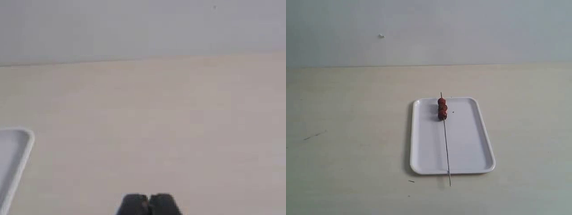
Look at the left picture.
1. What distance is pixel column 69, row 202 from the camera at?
412mm
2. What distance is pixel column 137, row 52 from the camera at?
691mm
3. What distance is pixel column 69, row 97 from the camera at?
601mm
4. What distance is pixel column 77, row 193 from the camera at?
424mm
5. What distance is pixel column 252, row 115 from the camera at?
529mm
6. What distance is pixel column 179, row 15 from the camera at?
656mm
